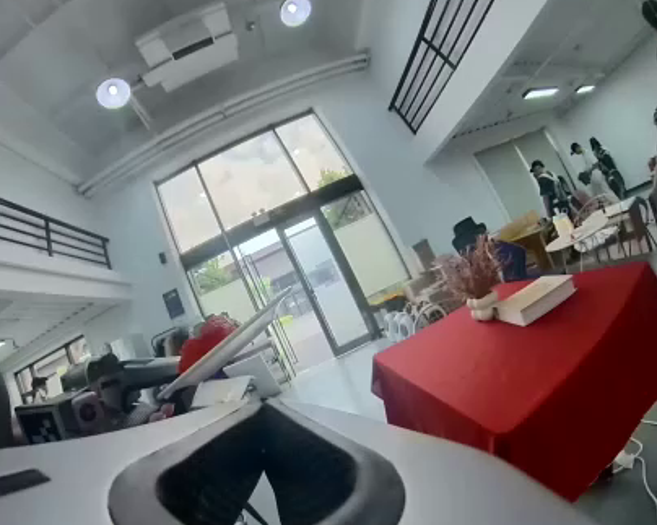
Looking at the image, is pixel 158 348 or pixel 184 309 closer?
pixel 158 348

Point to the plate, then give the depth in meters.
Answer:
[225, 347], 0.160 meters

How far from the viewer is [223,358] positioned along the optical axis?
163 mm

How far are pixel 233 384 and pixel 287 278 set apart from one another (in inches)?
76.33

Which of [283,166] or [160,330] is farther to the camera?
[283,166]

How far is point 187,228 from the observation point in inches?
151.46

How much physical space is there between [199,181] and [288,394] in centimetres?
398.6

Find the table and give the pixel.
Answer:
(542, 358)

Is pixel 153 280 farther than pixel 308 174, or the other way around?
pixel 308 174

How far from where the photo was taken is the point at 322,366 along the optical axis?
3.808 m

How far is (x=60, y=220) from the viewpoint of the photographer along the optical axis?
2323mm

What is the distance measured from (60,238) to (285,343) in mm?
3932

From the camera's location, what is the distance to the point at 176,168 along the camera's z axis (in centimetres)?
391.3

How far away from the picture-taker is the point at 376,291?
4159 mm

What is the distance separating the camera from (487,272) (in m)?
0.748

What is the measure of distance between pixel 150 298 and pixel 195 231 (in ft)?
4.630

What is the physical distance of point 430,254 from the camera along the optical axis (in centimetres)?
363.9

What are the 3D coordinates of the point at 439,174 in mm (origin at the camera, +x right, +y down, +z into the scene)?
(2014, -1550, 4301)

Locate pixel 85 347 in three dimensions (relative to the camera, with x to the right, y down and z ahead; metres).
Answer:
(-4.251, 1.492, 2.849)
